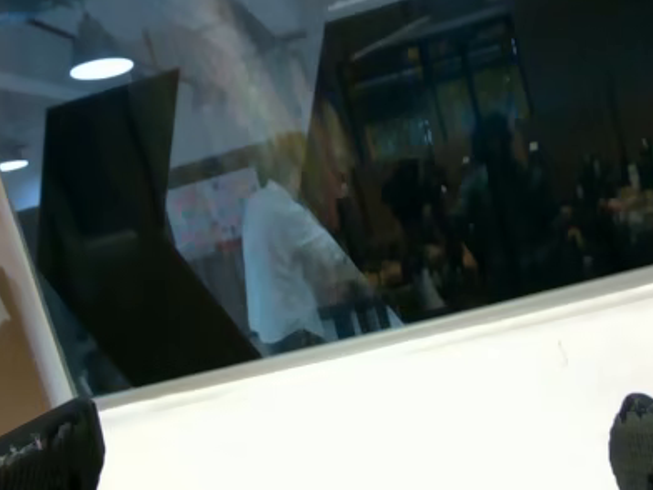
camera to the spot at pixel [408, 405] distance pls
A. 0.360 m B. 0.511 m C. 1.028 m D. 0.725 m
D

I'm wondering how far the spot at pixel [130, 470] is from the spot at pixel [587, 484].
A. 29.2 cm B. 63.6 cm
B

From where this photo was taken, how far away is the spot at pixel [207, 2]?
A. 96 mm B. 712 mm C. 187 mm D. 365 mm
B

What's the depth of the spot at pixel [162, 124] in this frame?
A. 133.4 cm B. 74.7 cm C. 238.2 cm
B

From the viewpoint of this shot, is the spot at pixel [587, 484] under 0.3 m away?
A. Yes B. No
B

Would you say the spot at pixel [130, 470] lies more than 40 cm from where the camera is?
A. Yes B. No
A

